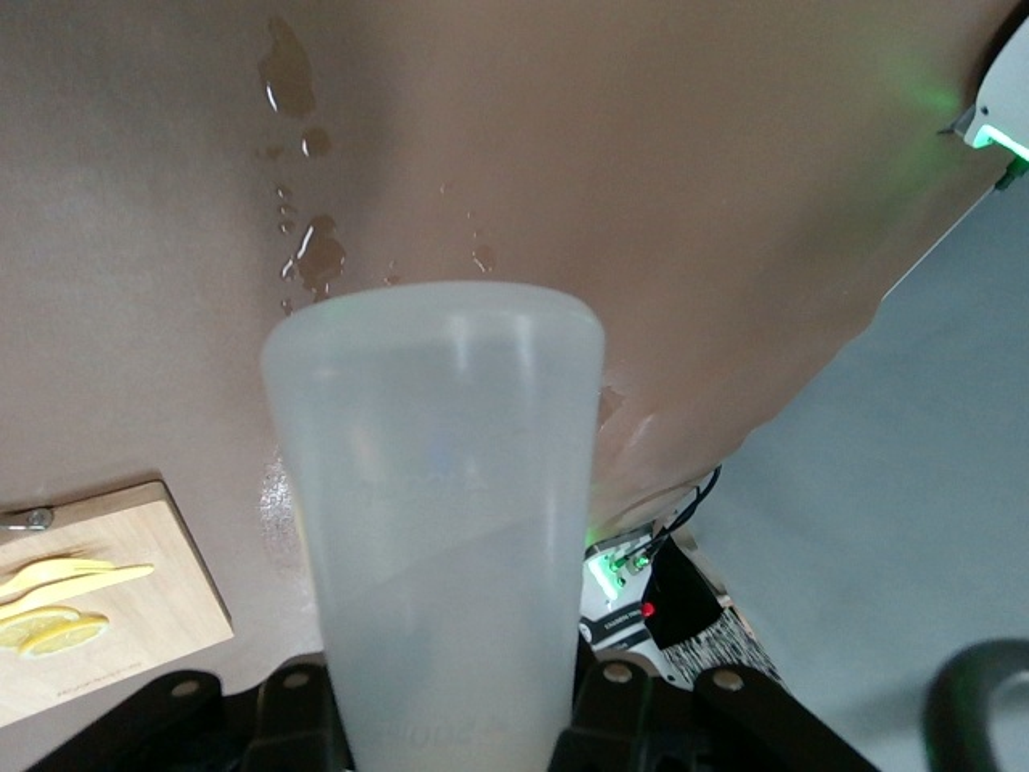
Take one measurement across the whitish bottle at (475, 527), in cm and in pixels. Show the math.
Physical span ≈ 5.7 cm
Endpoints: (303, 527), (586, 527)
Span in the image = 586 - 303 = 283 px
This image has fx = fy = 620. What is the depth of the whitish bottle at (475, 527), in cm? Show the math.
Depth = focal length × physical span / span in the image = 620 × 5.7 / 283 = 12.5 cm
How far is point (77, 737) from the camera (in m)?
0.098
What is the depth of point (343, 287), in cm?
34.9
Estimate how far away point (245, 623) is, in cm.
69.2
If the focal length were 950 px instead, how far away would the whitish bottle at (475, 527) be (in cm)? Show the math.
Depth = focal length × physical span / span in the image = 950 × 5.7 / 283 = 19.1 cm
